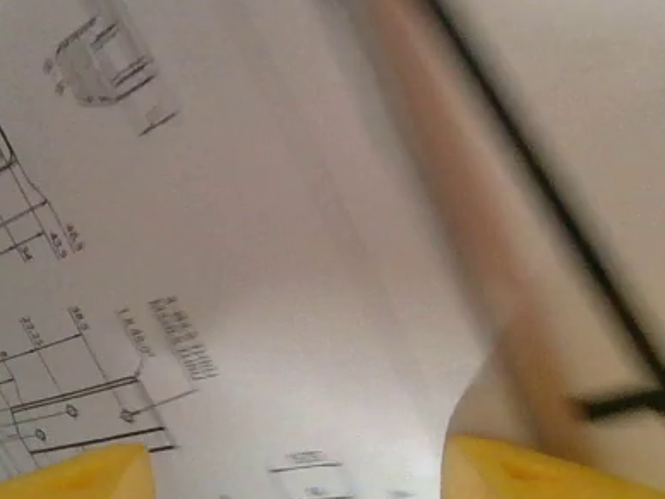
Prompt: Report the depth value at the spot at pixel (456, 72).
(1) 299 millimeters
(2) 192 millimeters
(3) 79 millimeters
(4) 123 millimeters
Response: (3) 79 millimeters

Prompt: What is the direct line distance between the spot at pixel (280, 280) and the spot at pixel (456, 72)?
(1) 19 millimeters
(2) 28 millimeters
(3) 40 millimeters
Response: (3) 40 millimeters

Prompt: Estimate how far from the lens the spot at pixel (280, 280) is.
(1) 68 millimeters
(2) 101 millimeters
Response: (2) 101 millimeters

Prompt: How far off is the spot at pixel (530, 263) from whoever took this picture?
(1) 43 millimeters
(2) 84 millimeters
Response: (2) 84 millimeters

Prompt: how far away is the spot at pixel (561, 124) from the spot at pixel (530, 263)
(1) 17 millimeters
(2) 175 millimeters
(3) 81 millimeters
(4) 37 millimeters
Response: (1) 17 millimeters

